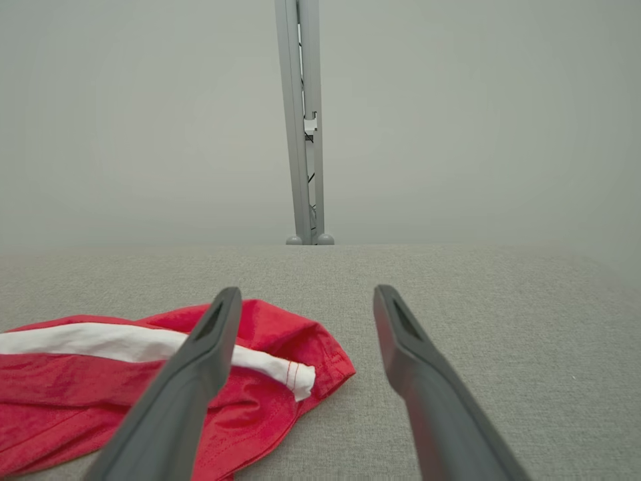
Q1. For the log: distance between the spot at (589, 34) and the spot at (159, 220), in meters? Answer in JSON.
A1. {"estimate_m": 0.897}

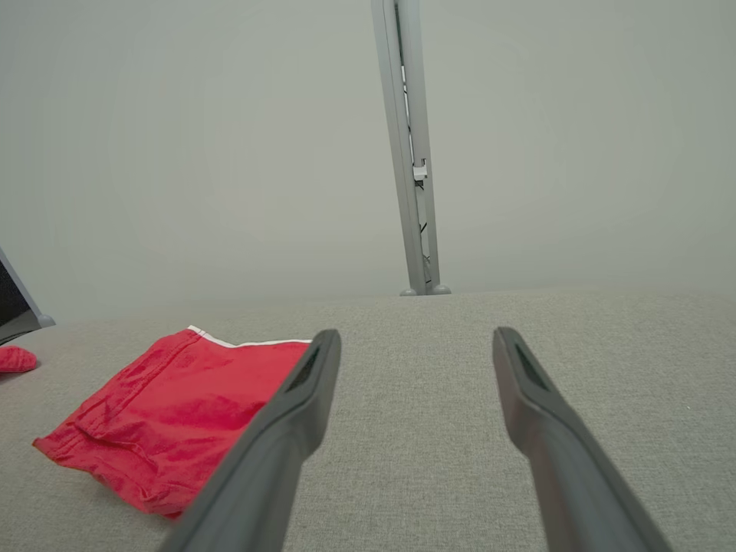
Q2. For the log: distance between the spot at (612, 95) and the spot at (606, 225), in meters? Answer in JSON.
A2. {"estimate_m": 0.223}

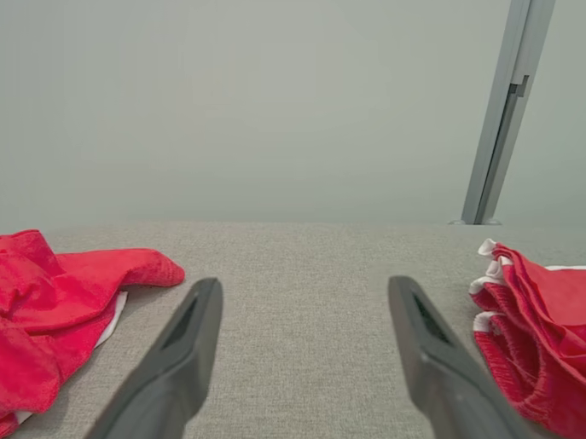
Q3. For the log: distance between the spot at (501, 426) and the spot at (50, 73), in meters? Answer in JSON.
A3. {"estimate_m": 0.814}

